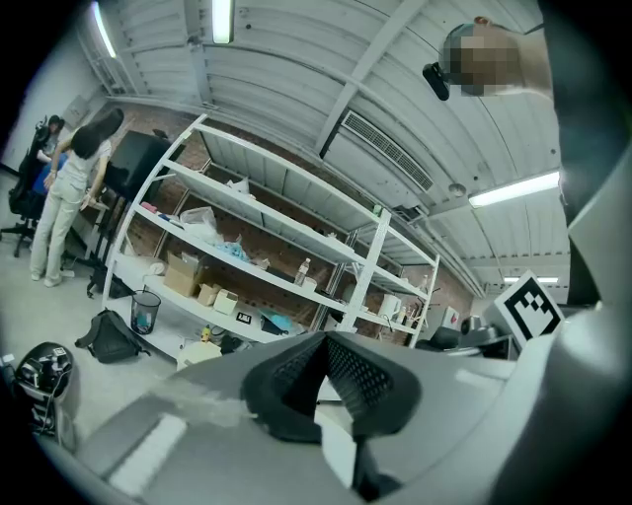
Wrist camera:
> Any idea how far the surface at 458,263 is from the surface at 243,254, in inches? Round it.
140 in
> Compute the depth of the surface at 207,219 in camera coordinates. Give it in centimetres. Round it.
92 cm
